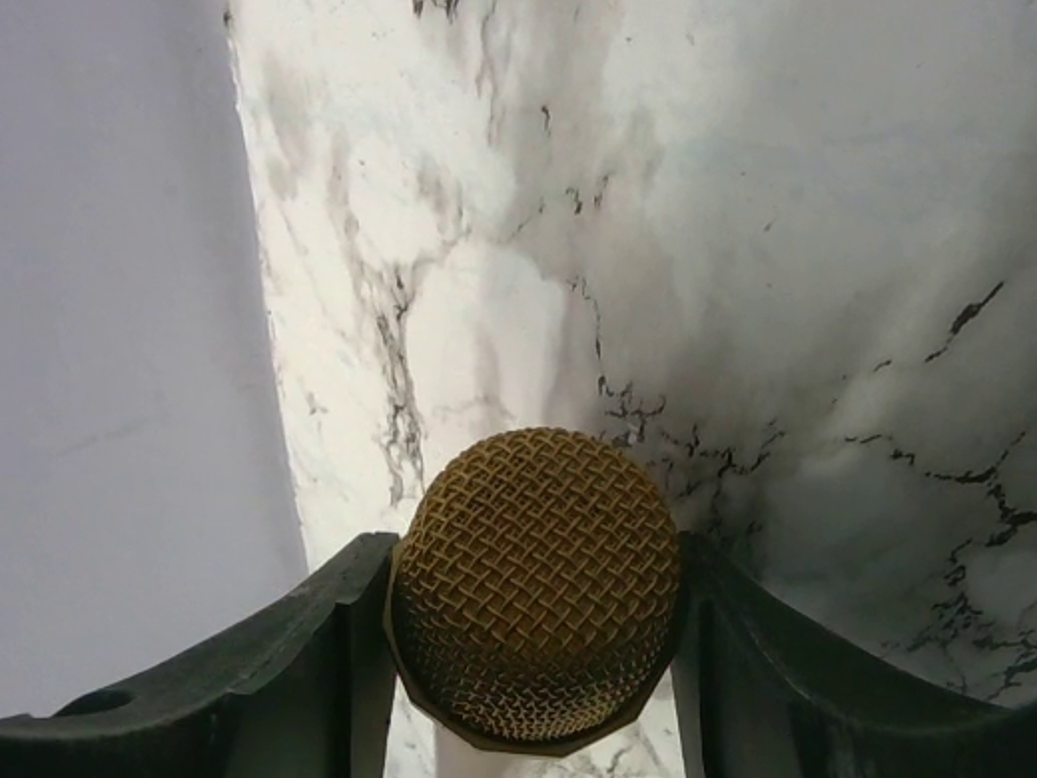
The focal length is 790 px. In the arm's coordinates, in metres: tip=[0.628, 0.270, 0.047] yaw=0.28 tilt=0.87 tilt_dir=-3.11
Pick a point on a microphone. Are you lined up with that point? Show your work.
Microphone: at (533, 611)
Where the gripper would land if it went straight down: (626, 499)
Offset right in the picture ≈ 0.022 m (measured parallel to the ground, though from here the point appears left of the landing spot)
Offset up in the picture ≈ 0.018 m (measured parallel to the ground, though from here the point appears below the landing spot)
Picture right, in the arm's axes = (cos(yaw), sin(yaw)) = (cos(0.28), sin(0.28)) = (0.961, 0.276)
Picture up, in the arm's axes = (-sin(yaw), cos(yaw)) = (-0.276, 0.961)
Move = offset right × picture right + offset up × picture up = 0.022 × (0.961, 0.276) + 0.018 × (-0.276, 0.961) = (0.016, 0.023) m
Goal = tip + move = (0.628, 0.270) + (0.016, 0.023) = (0.644, 0.293) m
Distance to move = √(0.016² + 0.023²) = 0.028 m
Lined up (within 0.02 m)? 0.028 ≥ 0.02, so no
